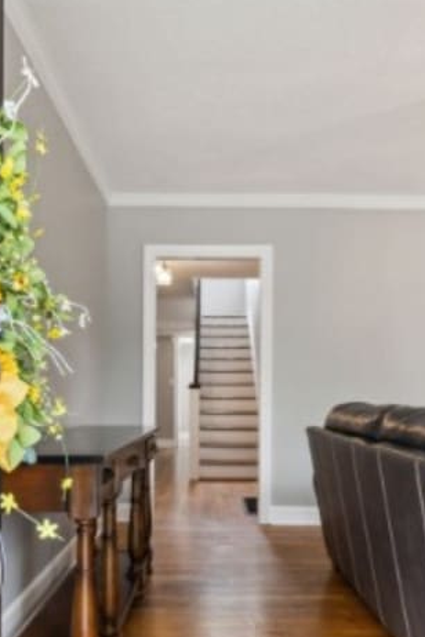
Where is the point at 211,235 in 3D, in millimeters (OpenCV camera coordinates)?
(-9, -607, 4902)

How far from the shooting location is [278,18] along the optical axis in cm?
273

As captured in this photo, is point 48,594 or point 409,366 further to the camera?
point 409,366

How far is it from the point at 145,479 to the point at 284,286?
2350mm

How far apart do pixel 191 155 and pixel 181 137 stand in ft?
0.91

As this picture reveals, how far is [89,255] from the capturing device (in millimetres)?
4085

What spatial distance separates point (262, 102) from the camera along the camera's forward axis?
11.4 ft

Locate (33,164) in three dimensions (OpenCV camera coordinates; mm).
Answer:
(-782, -653, 2839)

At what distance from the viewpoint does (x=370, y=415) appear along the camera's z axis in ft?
7.96

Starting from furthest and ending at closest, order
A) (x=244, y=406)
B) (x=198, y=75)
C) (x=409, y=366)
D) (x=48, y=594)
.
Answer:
1. (x=244, y=406)
2. (x=409, y=366)
3. (x=198, y=75)
4. (x=48, y=594)

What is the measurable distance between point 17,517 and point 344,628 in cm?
139

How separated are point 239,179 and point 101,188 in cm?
97

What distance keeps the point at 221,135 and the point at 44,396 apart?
3.00m

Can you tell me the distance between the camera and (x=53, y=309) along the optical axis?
1.10m

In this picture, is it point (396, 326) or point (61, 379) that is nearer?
point (61, 379)

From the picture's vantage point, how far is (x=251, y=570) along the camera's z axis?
10.7ft

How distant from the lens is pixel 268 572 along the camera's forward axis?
10.6 ft

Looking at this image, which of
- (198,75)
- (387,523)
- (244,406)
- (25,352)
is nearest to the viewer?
(25,352)

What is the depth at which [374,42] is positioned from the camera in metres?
2.91

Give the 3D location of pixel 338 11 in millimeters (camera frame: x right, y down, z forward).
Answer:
(497, -1193, 2688)

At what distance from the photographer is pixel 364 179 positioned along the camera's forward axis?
15.2 ft

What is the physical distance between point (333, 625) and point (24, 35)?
2726 millimetres

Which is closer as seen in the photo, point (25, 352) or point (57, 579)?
point (25, 352)
